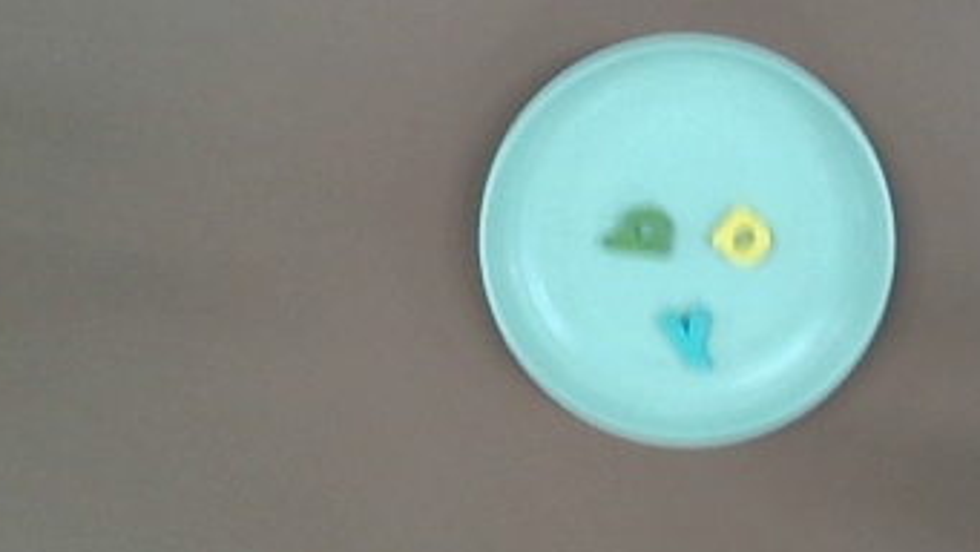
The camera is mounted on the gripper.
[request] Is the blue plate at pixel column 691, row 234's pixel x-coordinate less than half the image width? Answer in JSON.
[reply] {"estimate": "no"}
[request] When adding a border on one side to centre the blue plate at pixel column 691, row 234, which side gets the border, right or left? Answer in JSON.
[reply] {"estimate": "right"}
